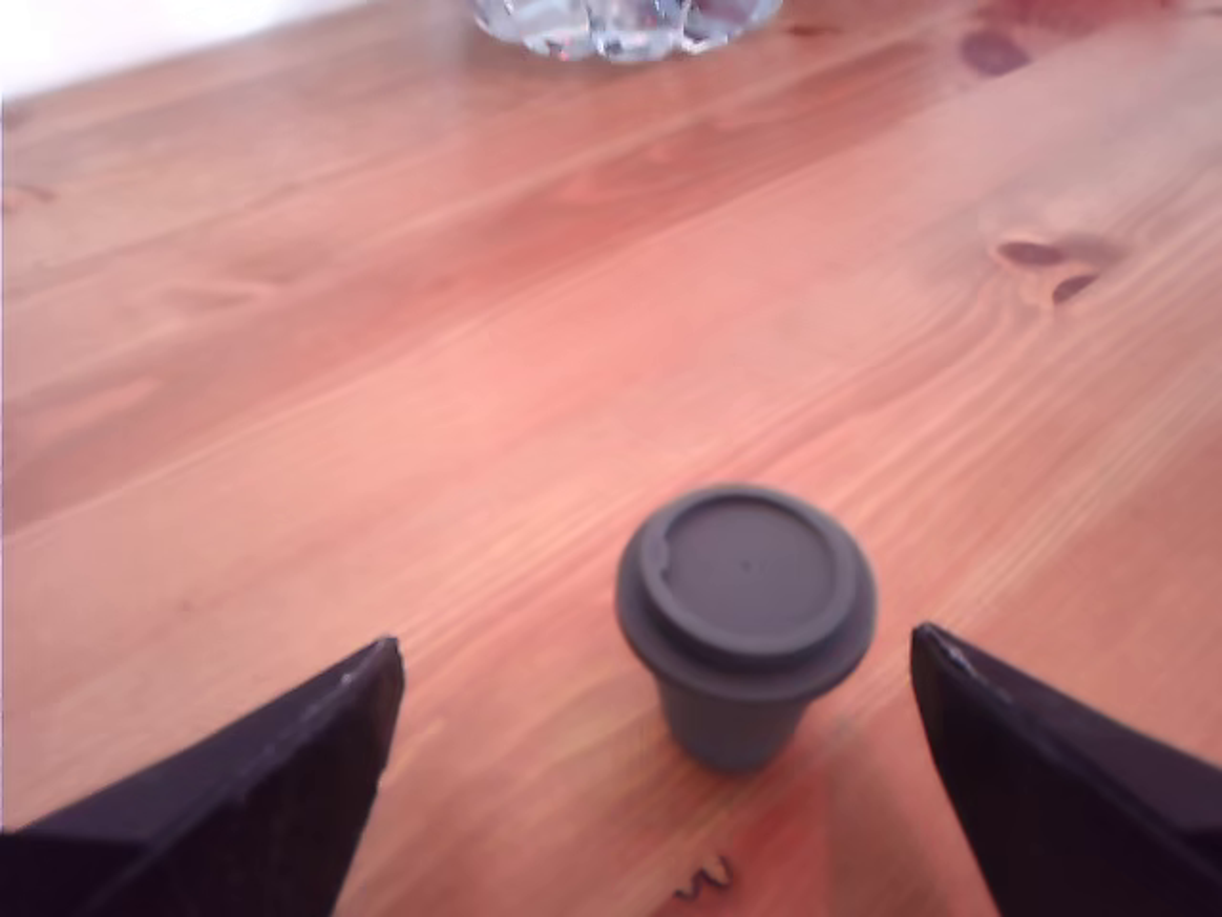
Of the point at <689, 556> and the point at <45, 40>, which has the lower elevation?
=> the point at <45, 40>
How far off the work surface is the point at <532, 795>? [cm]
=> about 0.0 cm
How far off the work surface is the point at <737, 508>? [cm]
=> about 4.0 cm
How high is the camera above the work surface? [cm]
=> about 13.7 cm
